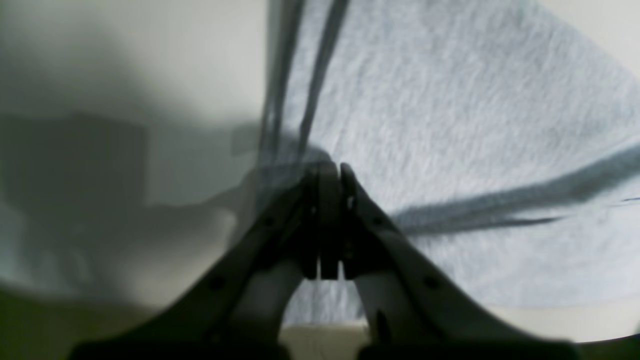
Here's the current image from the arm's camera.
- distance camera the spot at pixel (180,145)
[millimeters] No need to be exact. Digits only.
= 106
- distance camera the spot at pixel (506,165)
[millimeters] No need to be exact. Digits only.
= 142
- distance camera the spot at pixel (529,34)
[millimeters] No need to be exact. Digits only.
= 124
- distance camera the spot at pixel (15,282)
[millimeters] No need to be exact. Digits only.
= 107
